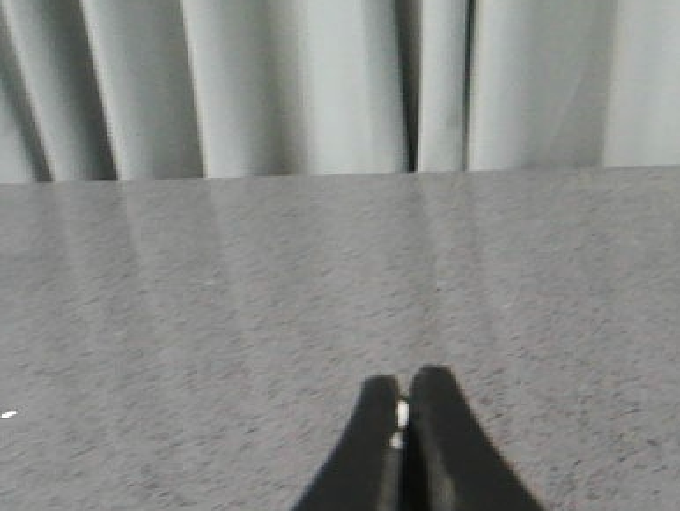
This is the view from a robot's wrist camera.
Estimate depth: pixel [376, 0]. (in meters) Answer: 0.697 meters
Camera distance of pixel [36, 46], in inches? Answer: 30.7 inches
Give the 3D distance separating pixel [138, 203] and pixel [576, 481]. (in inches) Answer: 19.1 inches
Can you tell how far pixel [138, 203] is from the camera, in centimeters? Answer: 75.9 centimeters
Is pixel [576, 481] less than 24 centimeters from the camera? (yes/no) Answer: no
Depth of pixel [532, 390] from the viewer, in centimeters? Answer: 45.5 centimeters
